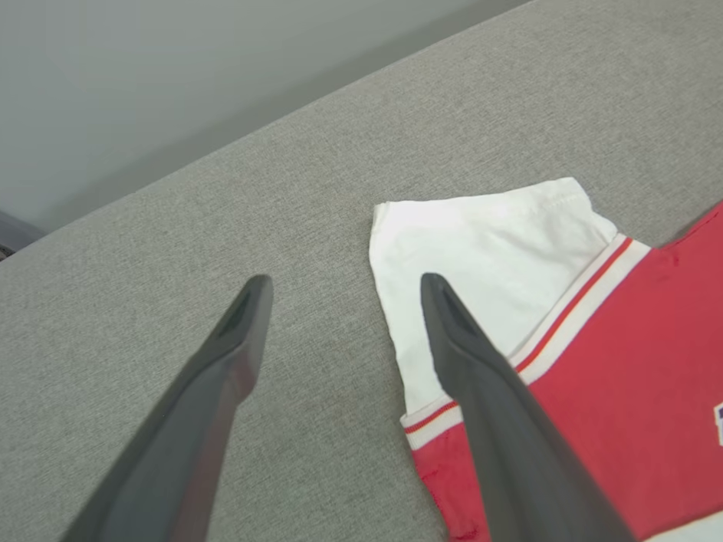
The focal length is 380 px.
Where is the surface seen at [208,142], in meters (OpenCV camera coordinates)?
(-0.217, -0.184, 0.508)

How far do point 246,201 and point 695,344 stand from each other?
0.890 feet

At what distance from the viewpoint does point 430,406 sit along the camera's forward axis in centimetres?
19.4

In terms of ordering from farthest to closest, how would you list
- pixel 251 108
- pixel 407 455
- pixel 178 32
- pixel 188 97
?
pixel 251 108, pixel 188 97, pixel 178 32, pixel 407 455

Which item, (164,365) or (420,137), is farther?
(420,137)

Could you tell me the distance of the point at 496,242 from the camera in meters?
0.224

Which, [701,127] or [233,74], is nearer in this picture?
[701,127]

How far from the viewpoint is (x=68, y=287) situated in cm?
22.9

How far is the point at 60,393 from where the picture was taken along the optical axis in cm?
20.4

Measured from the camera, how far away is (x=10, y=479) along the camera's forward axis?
0.190 m

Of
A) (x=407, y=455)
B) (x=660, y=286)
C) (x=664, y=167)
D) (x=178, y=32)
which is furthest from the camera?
(x=178, y=32)

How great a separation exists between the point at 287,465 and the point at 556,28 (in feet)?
1.212

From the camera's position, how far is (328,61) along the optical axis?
1.576 feet

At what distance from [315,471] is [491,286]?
13.7 centimetres

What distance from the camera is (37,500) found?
0.613ft

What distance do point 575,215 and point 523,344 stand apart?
0.266 feet

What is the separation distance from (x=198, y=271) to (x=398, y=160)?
0.486 ft

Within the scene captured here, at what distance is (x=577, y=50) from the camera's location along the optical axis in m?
0.286

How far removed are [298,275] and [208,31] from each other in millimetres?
327

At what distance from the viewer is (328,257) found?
0.742 ft

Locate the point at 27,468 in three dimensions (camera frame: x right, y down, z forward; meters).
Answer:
(-0.188, 0.112, 0.192)

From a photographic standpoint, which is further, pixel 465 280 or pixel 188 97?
pixel 188 97

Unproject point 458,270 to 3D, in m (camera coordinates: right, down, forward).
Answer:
(0.056, -0.001, 0.219)
